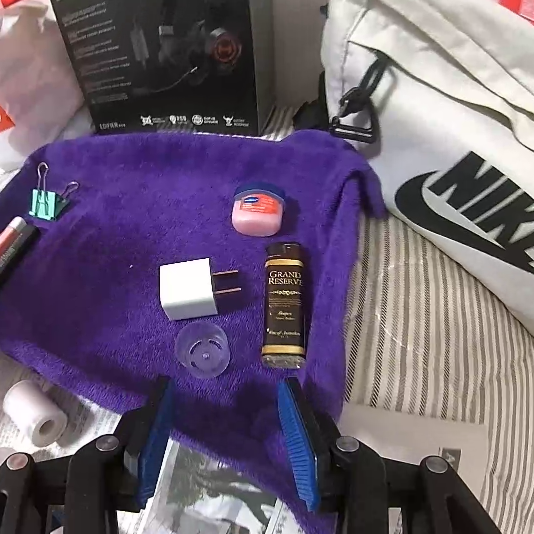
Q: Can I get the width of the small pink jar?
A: 33 mm
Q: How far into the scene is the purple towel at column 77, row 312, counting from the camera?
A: 191 mm
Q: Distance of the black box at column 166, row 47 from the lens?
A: 208 mm
